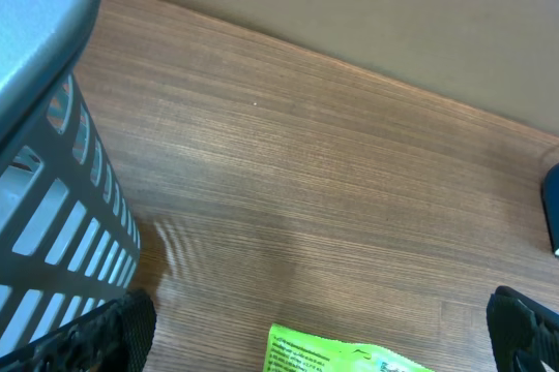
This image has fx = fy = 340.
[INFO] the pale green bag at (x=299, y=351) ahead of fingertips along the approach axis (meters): 0.13
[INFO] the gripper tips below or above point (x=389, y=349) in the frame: above
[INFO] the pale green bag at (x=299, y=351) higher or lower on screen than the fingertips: lower
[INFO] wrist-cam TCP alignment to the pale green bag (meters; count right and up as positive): -0.02, -0.19
